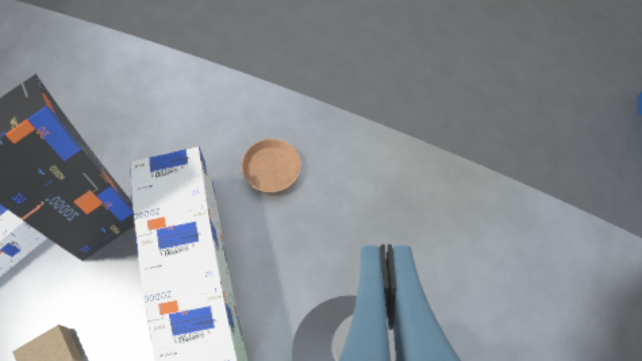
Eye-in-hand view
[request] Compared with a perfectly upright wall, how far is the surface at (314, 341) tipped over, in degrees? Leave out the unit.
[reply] 27
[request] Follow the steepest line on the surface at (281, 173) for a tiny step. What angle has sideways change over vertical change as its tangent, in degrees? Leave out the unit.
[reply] 90
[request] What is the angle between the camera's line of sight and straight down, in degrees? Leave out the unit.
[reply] 24
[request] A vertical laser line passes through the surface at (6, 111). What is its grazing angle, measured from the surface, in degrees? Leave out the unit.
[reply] 90
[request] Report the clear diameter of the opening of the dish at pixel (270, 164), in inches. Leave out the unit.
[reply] 2
